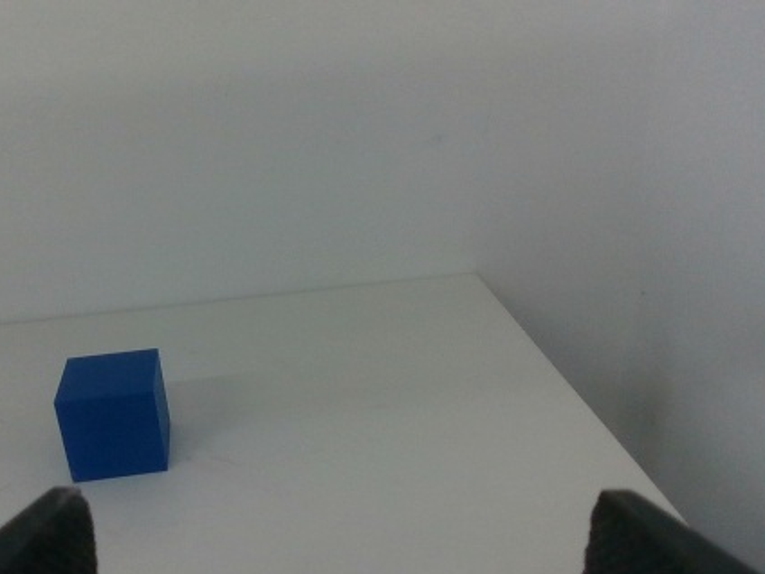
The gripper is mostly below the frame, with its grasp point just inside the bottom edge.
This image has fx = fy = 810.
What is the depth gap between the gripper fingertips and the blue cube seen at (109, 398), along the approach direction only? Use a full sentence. The approach-axis offset between the TCP and the blue cube seen at (109, 398) is 28.7 cm.
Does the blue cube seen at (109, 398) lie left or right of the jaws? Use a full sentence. Relative to my fingers, the blue cube seen at (109, 398) is on my left.
